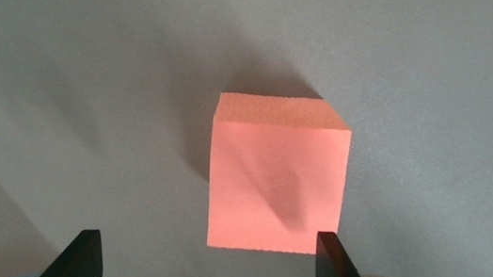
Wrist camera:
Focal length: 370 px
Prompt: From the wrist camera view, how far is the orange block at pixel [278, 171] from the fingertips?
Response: About 5 cm from the orange block at pixel [278, 171].

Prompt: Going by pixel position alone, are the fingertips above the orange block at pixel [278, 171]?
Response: No.

